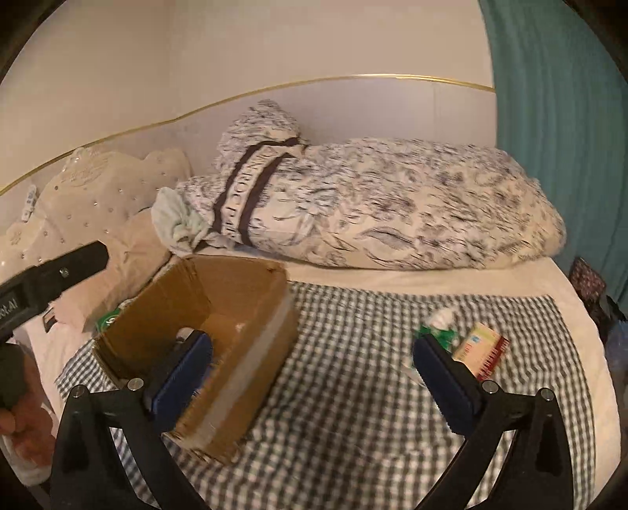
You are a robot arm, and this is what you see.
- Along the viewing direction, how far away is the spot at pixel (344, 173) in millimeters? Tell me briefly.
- Roughly 600 millimetres from the viewpoint.
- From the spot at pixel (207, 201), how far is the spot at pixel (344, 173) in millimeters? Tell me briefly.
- roughly 388 millimetres
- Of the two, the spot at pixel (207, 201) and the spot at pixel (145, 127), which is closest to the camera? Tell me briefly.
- the spot at pixel (207, 201)
